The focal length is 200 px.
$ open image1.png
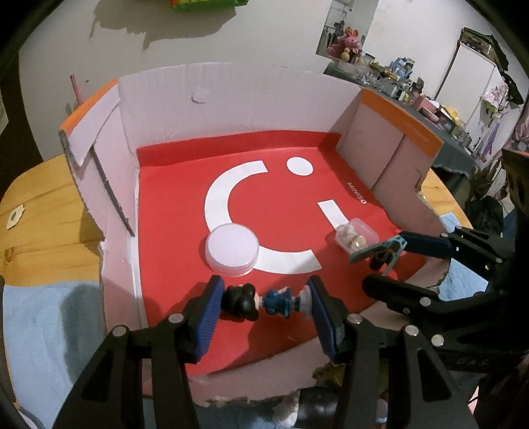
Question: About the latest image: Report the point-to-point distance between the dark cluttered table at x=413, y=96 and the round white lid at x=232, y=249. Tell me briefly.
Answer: I'd say 143.8 cm.

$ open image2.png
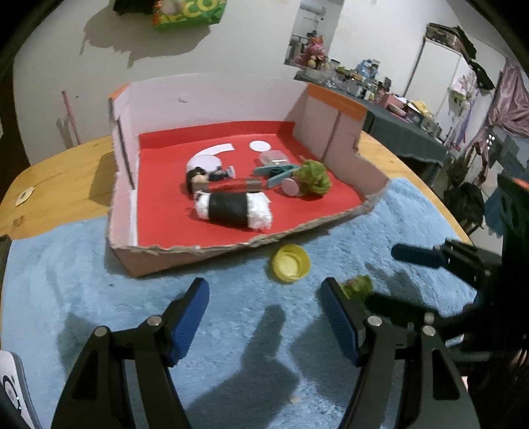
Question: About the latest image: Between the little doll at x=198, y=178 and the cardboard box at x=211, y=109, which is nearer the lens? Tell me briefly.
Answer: That's the little doll.

